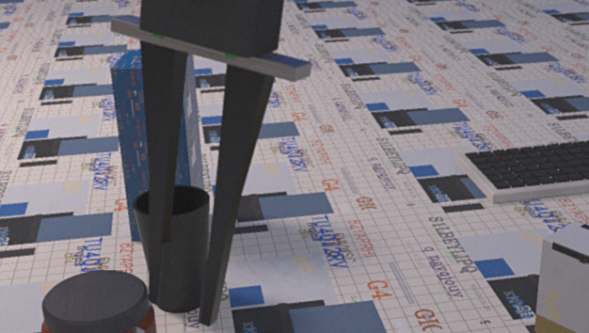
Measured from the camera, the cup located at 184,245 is eighty centimetres away.
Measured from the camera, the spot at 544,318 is sixty-two centimetres away.
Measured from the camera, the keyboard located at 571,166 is one hundred nine centimetres away.
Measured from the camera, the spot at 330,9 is one hundred ninety-seven centimetres away.
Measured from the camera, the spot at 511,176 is one hundred six centimetres away.
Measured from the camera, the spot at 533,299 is eighty-four centimetres away.
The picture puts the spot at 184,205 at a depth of eighty-five centimetres.
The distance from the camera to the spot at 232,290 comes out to eighty-seven centimetres.
